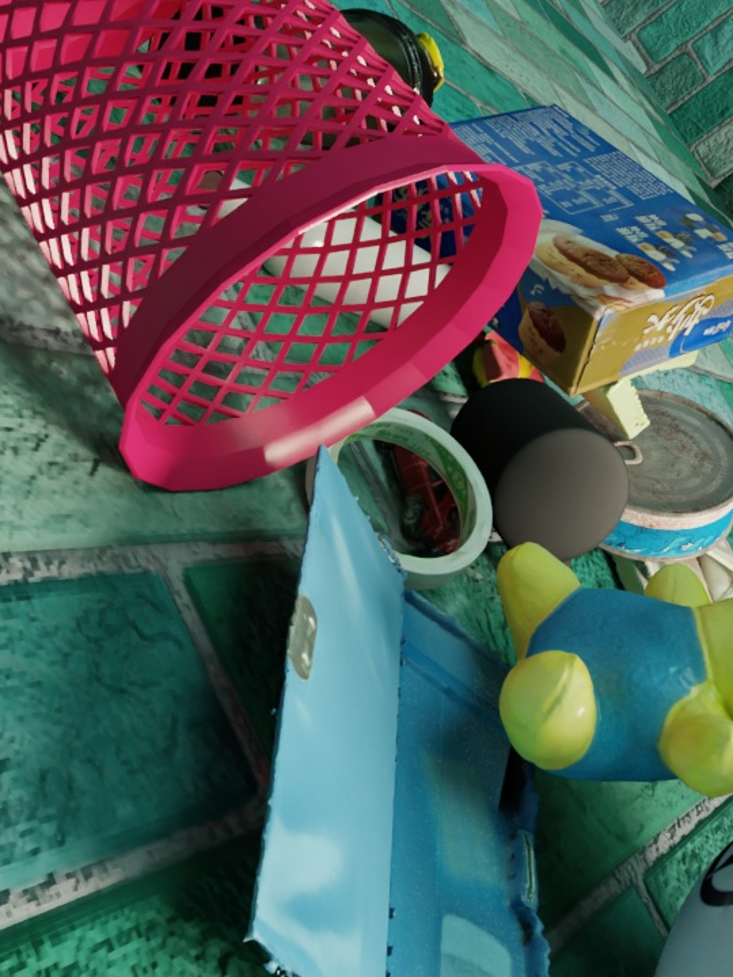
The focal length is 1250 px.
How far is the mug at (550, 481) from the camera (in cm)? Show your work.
Edges: (505, 379), (586, 553)
True size: about 10.8 cm
Size in the image = sqrt((586 - 505)^2 + (553 - 379)^2) = 192 px
Distance from the camera = focal length * true size / size in the image = 1250 * 10.8 / 192 = 70.3 cm
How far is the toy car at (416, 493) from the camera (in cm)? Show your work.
Edges: (407, 449), (430, 557)
True size: about 5.8 cm
Size in the image = sqrt((430 - 407)^2 + (557 - 449)^2) = 110 px
Distance from the camera = focal length * true size / size in the image = 1250 * 5.8 / 110 = 65.9 cm
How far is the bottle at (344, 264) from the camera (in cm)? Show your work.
Edges: (284, 244), (418, 309)
True size: about 8.2 cm
Size in the image = sqrt((418 - 284)^2 + (309 - 244)^2) = 149 px
Distance from the camera = focal length * true size / size in the image = 1250 * 8.2 / 149 = 68.8 cm
